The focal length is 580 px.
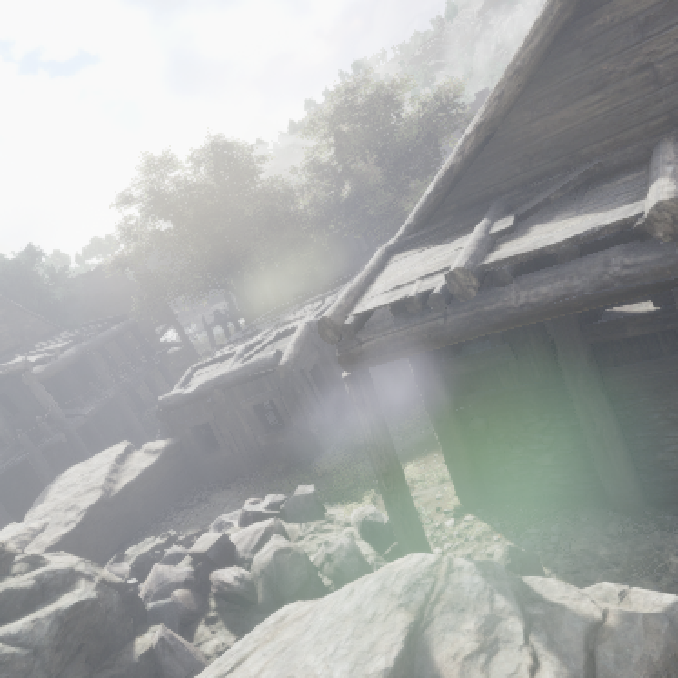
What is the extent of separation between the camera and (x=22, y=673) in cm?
685

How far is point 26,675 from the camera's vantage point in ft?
22.6

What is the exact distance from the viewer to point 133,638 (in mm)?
8608

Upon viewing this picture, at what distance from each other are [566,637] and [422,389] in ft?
16.7

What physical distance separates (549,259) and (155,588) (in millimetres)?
8259

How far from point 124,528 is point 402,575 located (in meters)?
11.5

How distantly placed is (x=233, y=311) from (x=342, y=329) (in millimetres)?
34086

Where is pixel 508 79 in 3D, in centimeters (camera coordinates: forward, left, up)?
(784, -226, 349)

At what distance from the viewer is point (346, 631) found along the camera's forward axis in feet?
20.2

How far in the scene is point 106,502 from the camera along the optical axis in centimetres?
1468

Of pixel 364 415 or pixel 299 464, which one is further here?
pixel 299 464

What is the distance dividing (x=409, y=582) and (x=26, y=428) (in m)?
20.2

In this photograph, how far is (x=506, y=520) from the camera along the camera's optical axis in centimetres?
990

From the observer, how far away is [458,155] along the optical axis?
8695mm

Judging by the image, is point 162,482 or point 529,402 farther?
point 162,482

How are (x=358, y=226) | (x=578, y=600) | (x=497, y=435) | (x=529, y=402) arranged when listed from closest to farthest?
(x=578, y=600), (x=529, y=402), (x=497, y=435), (x=358, y=226)

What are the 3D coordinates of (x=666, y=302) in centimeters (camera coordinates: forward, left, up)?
(796, -440, 49)

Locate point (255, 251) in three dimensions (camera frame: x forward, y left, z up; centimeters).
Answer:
(3172, 462, 478)

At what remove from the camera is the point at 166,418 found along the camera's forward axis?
56.8 feet

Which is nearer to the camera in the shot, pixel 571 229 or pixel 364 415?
pixel 571 229

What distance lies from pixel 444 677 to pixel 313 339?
485 inches

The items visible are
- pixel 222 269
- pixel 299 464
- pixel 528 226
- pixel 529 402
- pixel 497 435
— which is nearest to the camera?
pixel 528 226

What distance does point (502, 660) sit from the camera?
5.57 m
